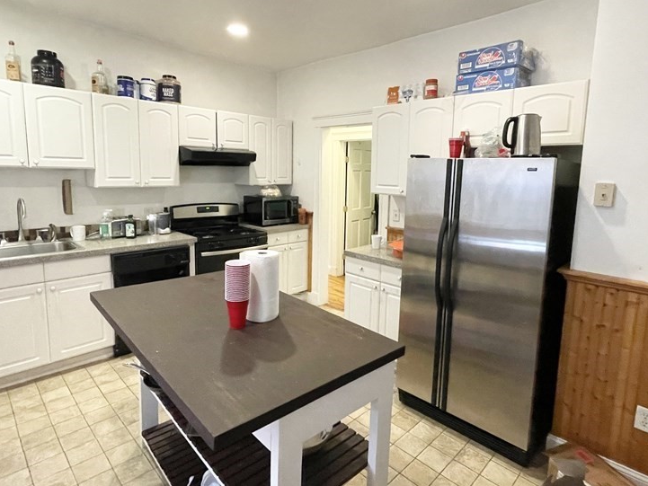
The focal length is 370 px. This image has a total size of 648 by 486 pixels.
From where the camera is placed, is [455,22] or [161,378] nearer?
[161,378]

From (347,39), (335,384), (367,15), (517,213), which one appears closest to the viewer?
(335,384)

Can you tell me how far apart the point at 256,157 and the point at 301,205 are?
2.51 feet

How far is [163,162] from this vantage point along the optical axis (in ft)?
11.2

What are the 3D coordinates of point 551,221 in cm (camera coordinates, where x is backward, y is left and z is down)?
(-177, -113, -11)

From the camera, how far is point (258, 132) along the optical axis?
401 cm

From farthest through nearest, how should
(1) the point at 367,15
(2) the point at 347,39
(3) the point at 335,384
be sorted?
(2) the point at 347,39, (1) the point at 367,15, (3) the point at 335,384

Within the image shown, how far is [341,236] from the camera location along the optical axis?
525 centimetres

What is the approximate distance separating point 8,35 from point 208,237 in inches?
82.0

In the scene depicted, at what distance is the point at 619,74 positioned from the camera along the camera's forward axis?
164 cm

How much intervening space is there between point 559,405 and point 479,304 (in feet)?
2.30

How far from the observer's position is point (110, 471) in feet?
6.72

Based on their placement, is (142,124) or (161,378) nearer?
(161,378)

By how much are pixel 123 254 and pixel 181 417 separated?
5.73ft

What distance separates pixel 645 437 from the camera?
1.78 meters

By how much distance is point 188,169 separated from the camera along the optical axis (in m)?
3.89

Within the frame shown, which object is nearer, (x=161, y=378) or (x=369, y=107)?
(x=161, y=378)

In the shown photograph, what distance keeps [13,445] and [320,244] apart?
2871 millimetres

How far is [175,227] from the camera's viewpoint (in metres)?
3.79

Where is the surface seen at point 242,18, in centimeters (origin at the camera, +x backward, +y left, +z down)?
(-274, 62, -174)

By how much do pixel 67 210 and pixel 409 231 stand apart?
9.29ft

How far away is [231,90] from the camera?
4027mm

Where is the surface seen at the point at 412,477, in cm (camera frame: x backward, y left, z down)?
(-198, -47, 120)
